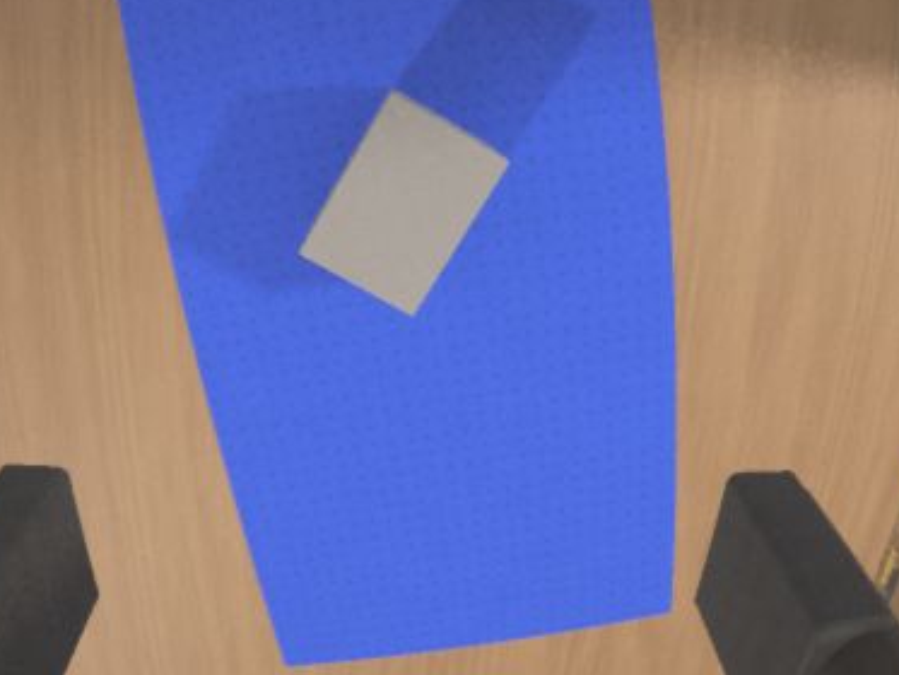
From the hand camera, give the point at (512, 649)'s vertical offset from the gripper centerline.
Nudge it 0.326 m down.
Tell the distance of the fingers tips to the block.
It's 0.243 m.
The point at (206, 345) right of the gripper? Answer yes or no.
No.
